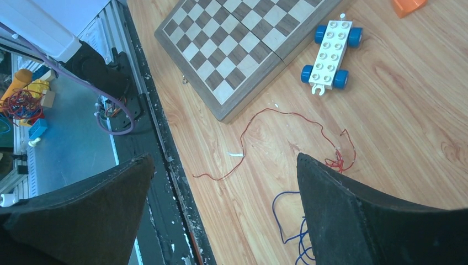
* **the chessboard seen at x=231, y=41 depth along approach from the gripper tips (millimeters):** 312
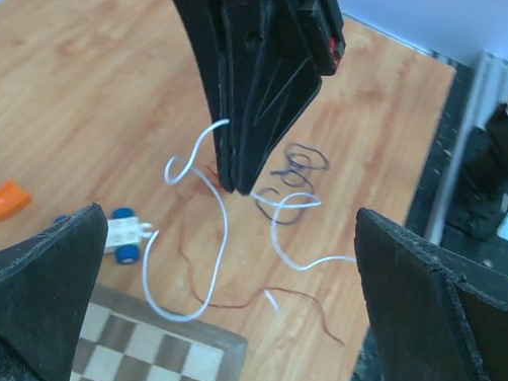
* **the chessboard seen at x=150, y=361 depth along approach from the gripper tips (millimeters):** 39
